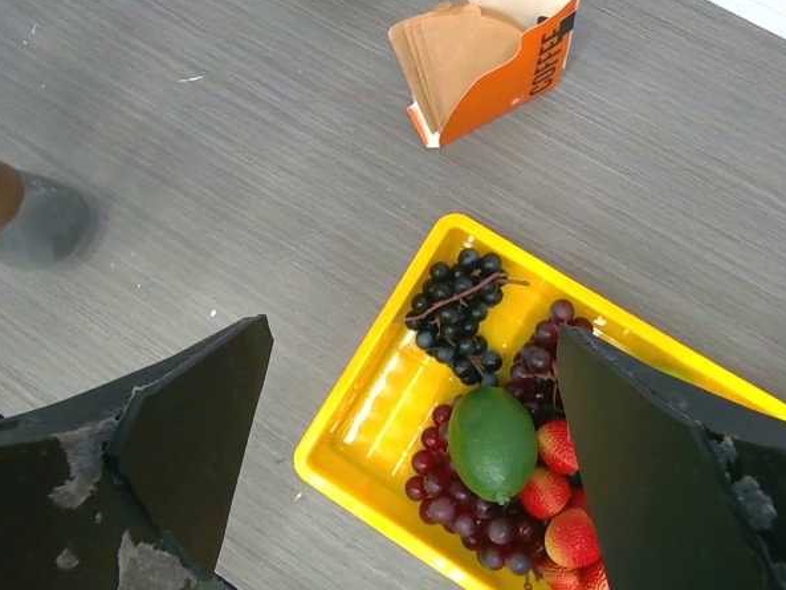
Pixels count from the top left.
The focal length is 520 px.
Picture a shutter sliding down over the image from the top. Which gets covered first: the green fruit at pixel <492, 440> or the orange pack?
the orange pack
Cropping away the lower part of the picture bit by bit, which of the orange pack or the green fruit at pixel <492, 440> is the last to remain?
the orange pack
